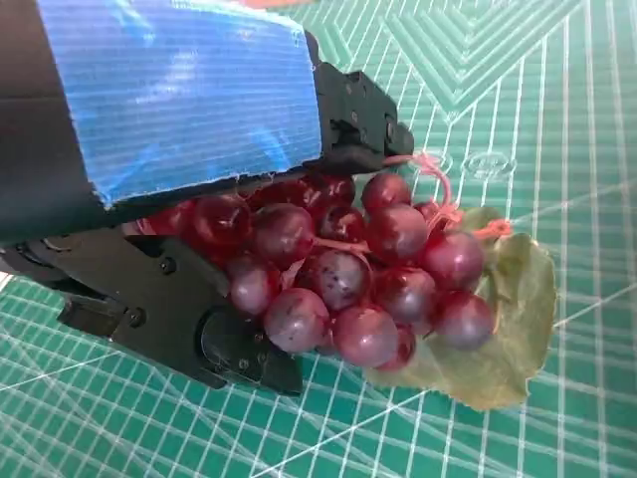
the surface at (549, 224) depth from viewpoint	14.7 centimetres
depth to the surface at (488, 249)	13.5 centimetres
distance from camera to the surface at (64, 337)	18.4 centimetres
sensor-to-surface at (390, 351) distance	10.7 centimetres
